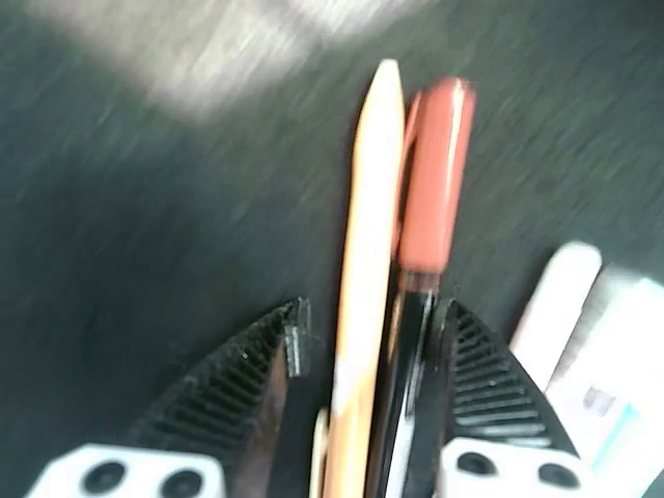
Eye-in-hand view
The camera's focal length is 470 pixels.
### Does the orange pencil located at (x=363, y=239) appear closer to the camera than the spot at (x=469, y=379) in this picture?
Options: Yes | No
No

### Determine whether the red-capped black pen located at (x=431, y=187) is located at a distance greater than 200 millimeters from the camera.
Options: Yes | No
No

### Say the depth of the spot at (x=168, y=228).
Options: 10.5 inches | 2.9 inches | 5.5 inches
5.5 inches

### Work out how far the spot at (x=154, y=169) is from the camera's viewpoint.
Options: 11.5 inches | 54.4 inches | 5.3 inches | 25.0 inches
5.3 inches

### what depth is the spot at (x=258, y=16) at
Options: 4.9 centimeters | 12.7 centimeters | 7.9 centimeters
12.7 centimeters

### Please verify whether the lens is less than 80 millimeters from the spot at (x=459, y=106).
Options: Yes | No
No

